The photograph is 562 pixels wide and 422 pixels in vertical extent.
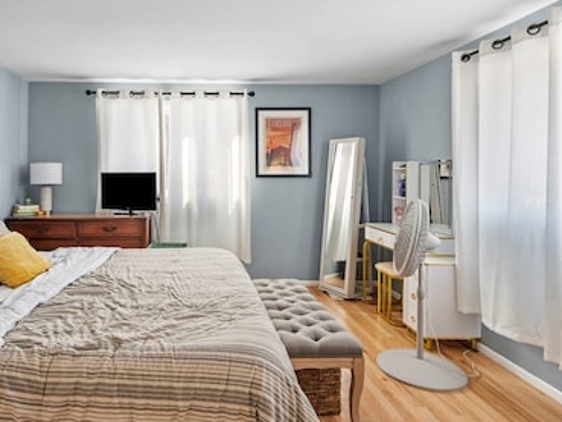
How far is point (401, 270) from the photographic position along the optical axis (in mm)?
3203

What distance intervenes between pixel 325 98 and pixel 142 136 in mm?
2242

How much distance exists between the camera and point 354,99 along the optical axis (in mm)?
5415

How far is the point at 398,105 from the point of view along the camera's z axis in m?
5.05

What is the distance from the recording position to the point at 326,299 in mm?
5038

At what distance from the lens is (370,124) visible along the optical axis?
549 cm

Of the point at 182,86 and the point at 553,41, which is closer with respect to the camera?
the point at 553,41

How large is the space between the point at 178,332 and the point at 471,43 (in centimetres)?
334

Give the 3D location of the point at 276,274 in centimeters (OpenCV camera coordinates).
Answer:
(-9, 75, 538)

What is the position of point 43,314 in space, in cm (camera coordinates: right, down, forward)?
(-112, 49, 194)

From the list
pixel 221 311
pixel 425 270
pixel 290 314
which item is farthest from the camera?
pixel 425 270

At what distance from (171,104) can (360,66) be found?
2.09 meters

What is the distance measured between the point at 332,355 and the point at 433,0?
2.16 m

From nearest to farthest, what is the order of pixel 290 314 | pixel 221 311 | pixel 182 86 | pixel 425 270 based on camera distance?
pixel 221 311, pixel 290 314, pixel 425 270, pixel 182 86

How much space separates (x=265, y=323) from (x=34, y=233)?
10.2 ft

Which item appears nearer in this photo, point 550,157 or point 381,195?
point 550,157

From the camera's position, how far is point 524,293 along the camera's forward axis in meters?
3.14

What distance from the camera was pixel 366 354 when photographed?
140 inches

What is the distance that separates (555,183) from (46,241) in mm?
4099

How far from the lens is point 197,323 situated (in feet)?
6.43

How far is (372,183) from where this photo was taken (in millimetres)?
5549

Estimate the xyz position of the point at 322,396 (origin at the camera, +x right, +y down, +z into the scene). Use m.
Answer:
(0.20, 1.03, 2.64)

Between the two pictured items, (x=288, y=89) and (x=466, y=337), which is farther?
(x=288, y=89)
